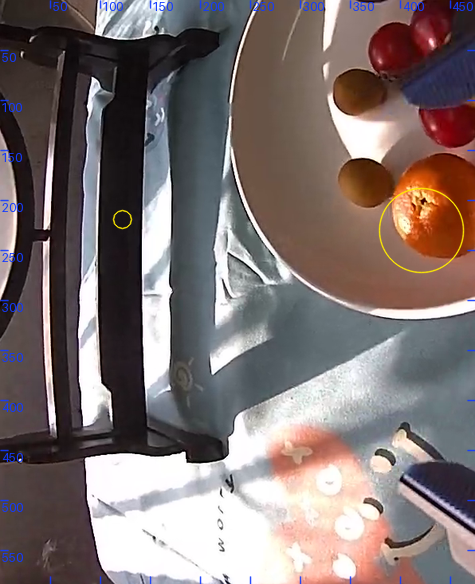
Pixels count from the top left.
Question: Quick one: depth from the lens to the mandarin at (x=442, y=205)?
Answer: The camera is 184 mm from the mandarin at (x=442, y=205).

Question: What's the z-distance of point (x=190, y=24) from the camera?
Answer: Roughly 405 mm.

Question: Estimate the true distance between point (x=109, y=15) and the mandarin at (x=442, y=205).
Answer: Approximately 541 mm.

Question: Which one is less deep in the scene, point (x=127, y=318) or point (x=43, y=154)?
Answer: Should be point (x=127, y=318).

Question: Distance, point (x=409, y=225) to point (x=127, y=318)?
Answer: I get 276 mm.

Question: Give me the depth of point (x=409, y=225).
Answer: 196 mm, roughly.

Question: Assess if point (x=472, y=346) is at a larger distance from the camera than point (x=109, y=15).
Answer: No.

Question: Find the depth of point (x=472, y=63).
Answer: Close to 90 mm.

